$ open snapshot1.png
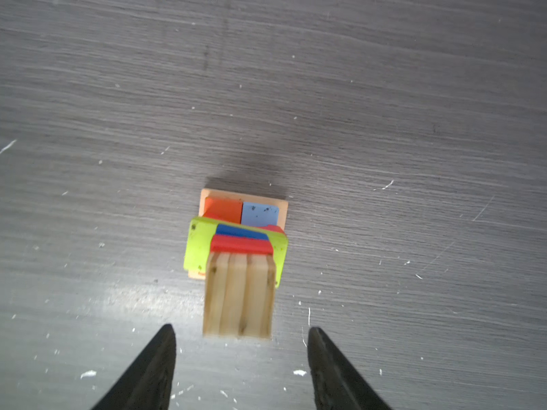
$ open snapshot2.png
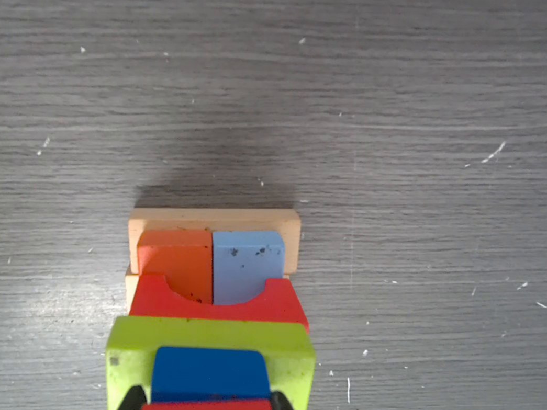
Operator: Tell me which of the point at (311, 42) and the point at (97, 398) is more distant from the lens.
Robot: The point at (97, 398)
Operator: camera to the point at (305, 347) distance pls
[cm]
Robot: 10.7 cm
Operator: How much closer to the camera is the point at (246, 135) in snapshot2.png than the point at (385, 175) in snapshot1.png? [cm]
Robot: 6.4 cm
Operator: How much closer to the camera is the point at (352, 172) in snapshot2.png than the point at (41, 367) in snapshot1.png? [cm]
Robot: 3.6 cm
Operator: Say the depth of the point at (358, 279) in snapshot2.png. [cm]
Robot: 18.6 cm
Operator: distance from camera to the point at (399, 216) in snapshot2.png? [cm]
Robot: 17.8 cm
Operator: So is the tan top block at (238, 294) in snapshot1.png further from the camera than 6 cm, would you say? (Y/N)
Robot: Y
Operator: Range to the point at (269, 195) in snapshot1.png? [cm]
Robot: 20.7 cm
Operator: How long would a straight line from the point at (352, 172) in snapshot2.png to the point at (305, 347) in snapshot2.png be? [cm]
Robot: 8.5 cm
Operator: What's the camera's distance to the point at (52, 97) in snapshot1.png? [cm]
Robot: 17.5 cm
